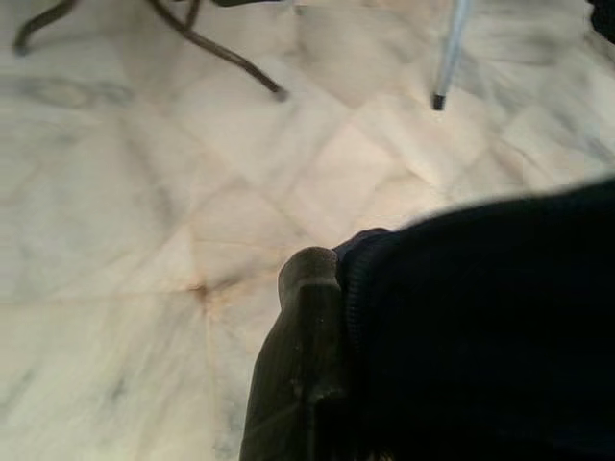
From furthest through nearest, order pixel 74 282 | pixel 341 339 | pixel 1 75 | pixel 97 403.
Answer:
pixel 1 75, pixel 74 282, pixel 97 403, pixel 341 339

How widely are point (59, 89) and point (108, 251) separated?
0.402 m

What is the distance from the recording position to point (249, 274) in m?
0.745

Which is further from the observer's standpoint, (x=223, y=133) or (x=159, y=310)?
(x=223, y=133)

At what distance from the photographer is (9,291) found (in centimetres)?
76.4

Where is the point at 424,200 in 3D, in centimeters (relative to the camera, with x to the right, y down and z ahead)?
(23.6, -6.4, 81.5)

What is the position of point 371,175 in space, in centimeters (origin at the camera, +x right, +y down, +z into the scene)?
(12.7, -11.7, 82.7)

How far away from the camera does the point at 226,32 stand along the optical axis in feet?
3.019

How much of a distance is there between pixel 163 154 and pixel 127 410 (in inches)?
19.56

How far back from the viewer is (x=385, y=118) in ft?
2.845

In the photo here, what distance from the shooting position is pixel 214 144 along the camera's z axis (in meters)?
0.834

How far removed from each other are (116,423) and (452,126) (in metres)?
0.872

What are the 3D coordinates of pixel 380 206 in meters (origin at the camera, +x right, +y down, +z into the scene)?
(0.142, -0.051, 0.808)

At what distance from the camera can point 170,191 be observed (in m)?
0.805

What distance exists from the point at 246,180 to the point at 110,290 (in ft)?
1.111

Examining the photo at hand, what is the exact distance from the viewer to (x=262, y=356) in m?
0.069

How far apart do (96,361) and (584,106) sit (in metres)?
1.151

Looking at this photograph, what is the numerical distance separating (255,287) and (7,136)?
644mm

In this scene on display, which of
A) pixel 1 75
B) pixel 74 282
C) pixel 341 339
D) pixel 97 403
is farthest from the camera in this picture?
pixel 1 75

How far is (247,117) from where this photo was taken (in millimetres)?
854

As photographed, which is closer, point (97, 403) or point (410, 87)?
point (97, 403)

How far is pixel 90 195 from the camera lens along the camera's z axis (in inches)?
31.88

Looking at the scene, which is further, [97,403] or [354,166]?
[354,166]
